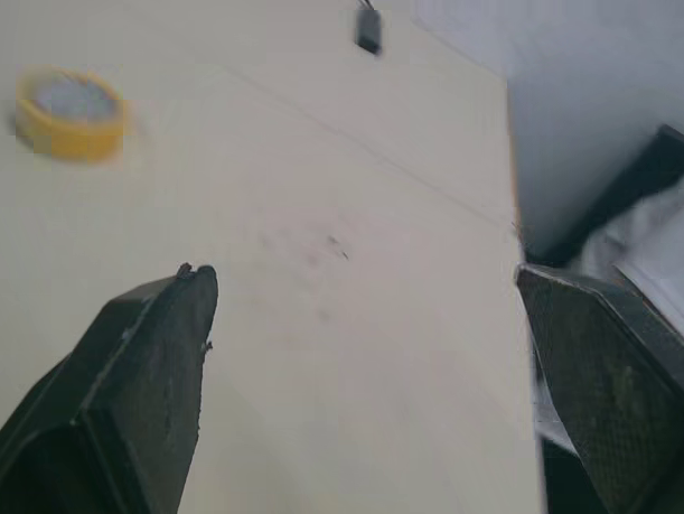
> what is distance of the spot at (189, 423) to the camera
Use cm.
8.0 cm
> what is distance of the spot at (143, 363) to the camera
Use cm.
5.9 cm
> what is distance of the spot at (674, 251) to the camera
Use cm.
45.4 cm
> what is distance of the spot at (288, 258) to the camera
Use cm.
24.0 cm
> what is distance of the spot at (162, 491) to the camera
Use cm.
6.5 cm
